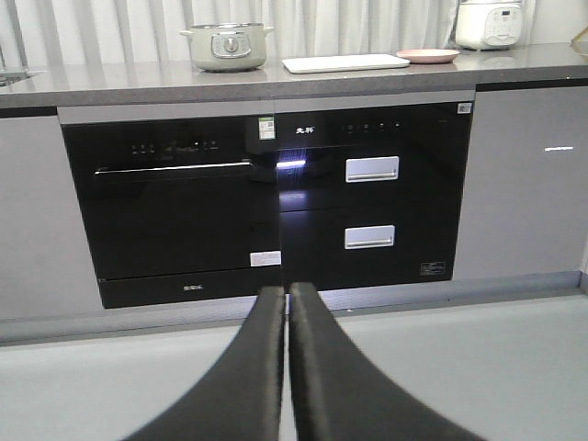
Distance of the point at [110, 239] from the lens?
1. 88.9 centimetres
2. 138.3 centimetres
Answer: 2.
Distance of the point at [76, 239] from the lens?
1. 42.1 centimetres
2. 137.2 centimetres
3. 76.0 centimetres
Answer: 2.
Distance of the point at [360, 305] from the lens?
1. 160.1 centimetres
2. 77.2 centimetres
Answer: 1.
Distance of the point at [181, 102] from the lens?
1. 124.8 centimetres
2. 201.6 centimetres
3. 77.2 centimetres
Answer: 1.
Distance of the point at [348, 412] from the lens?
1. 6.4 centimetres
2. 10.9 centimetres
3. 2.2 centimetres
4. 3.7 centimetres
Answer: 1.
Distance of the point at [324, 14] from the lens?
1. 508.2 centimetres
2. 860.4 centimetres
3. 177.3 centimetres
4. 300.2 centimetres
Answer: 3.
